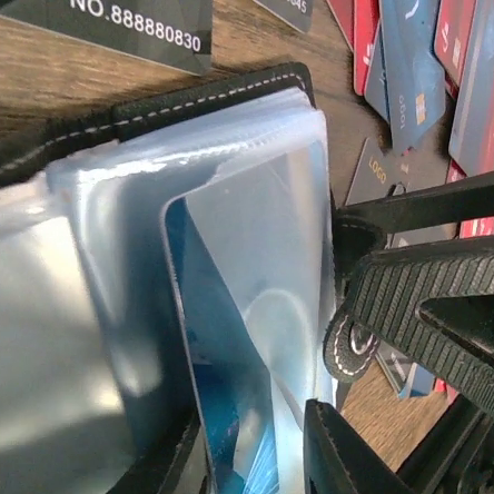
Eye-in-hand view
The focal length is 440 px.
In the photo, the black VIP card located at 167,32 is found to the left of the gripper.
In the photo, the blue VIP card located at 414,71 is found to the right of the gripper.
The forward offset of the black VIP card located at 167,32 from the gripper's fingertips along the gripper's axis is 0.8 in.
In the camera picture, the jaws need to travel toward the blue VIP card located at 414,71 by going up.
The depth at the blue VIP card located at 414,71 is 6.3 in.
